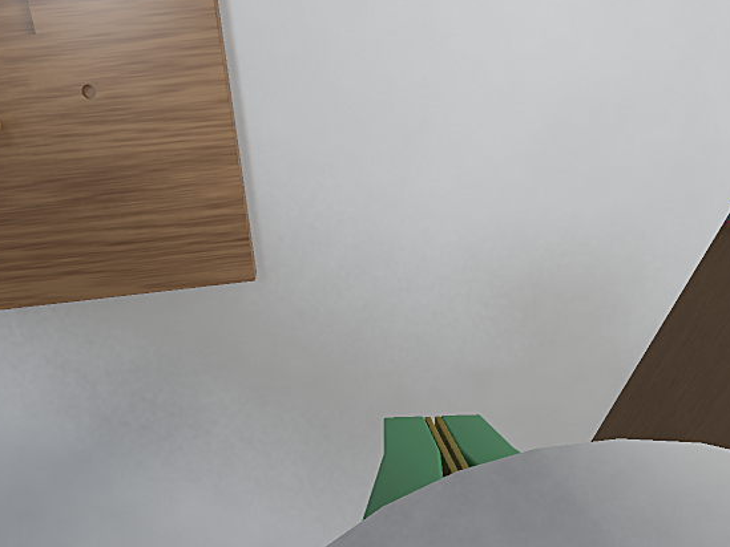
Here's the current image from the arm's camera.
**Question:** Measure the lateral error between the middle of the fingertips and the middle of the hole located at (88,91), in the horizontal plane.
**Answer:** roughly 5.5 inches

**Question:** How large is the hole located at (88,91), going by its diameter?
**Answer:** roughly 0.2 inches

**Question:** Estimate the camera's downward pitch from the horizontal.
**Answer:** roughly 68°

